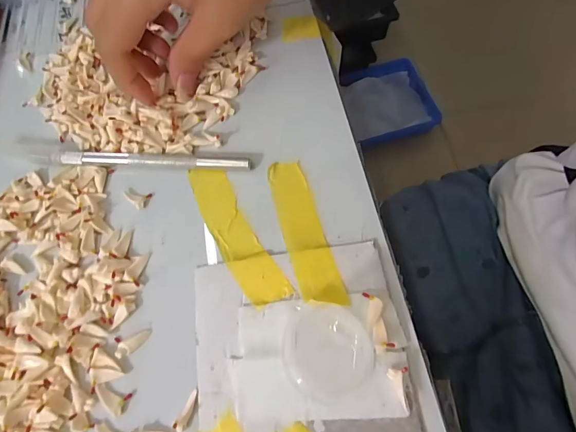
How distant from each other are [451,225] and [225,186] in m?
0.224

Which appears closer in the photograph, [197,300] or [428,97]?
[197,300]

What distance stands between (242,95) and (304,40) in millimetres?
58

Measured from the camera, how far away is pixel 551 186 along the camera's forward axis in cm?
33.1

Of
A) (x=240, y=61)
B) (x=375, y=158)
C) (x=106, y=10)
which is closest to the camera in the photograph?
(x=106, y=10)

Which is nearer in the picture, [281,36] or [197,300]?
[197,300]

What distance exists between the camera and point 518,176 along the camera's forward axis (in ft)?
1.123

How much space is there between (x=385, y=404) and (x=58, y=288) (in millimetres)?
160

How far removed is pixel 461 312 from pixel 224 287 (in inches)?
9.47

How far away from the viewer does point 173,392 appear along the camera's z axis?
0.172m

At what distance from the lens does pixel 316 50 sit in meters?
0.237

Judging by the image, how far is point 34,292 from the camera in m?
0.186

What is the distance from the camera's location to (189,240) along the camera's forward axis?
0.644 ft

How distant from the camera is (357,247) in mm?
187

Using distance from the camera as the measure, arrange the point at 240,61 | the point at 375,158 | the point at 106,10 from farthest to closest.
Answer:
the point at 375,158, the point at 240,61, the point at 106,10

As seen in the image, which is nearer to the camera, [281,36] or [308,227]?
[308,227]

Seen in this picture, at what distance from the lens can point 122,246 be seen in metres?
0.193

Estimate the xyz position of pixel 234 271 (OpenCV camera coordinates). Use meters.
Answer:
(-0.027, 0.026, 0.186)

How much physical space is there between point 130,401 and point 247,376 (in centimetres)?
5.4

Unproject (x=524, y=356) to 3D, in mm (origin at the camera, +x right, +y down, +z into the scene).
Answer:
(172, 101, 295)

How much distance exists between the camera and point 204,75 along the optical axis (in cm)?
22.8

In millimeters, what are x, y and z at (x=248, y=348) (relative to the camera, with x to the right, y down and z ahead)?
(-18, 58, 173)

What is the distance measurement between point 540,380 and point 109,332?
291mm
